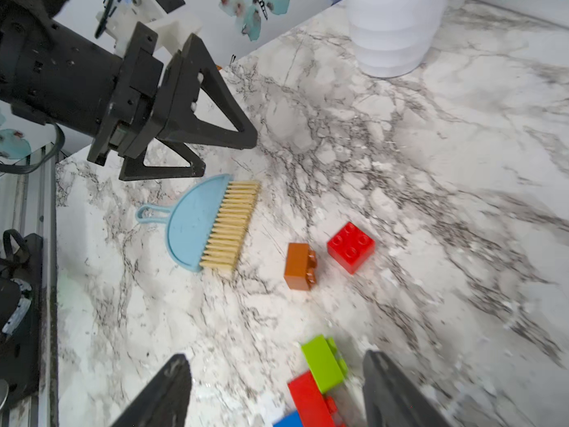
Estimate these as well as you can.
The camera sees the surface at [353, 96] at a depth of 38.6 cm.
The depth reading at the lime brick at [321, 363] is 19.7 cm.
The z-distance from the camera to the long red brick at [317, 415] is 18.3 cm.
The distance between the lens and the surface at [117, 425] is 6.4 cm.
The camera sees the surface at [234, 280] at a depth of 27.8 cm.
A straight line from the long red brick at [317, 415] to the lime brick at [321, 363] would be 2.9 cm long.
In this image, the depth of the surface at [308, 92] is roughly 41.1 cm.
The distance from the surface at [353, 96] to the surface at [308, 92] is 6.7 cm.
